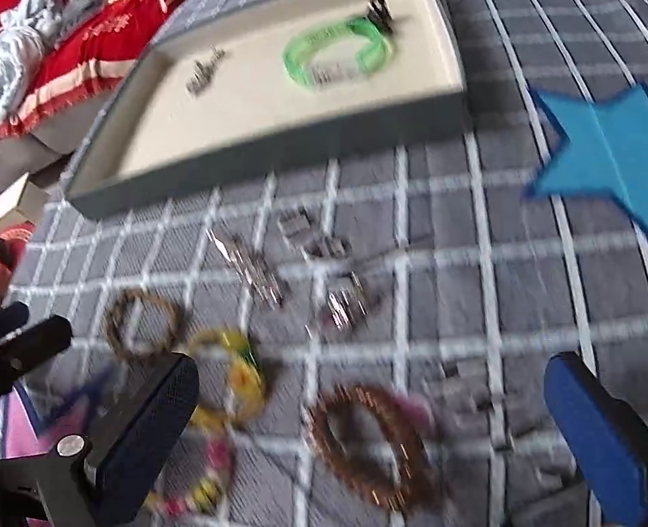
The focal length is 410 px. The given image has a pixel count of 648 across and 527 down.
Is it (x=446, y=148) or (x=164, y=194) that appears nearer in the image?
(x=446, y=148)

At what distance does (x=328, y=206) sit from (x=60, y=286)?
0.229 m

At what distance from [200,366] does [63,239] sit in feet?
0.700

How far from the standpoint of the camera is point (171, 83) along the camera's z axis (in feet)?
1.193

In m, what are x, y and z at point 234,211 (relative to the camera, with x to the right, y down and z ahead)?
(-0.054, -0.031, 0.243)

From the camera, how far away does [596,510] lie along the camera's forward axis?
0.108m

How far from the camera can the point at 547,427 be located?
132mm

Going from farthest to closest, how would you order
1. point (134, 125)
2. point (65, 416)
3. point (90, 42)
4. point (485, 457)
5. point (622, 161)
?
point (90, 42) > point (134, 125) > point (65, 416) > point (622, 161) > point (485, 457)

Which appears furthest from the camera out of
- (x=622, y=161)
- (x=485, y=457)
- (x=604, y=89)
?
(x=604, y=89)

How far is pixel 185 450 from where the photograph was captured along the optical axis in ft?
0.590

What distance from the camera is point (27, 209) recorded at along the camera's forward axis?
4.349ft

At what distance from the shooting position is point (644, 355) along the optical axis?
127 mm

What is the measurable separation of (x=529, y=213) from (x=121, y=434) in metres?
0.185

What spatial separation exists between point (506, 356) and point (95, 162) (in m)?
0.332

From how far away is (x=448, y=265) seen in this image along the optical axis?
0.180 m

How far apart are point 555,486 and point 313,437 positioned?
0.328 feet

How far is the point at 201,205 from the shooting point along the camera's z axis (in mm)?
257

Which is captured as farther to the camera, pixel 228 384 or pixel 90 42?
pixel 90 42

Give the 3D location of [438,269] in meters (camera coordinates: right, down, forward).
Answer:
(0.052, 0.003, 0.181)

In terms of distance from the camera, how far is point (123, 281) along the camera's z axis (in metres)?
0.249

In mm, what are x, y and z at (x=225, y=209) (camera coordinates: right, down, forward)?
(-61, -32, 247)

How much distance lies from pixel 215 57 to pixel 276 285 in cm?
26.4

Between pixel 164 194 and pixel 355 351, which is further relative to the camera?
pixel 164 194
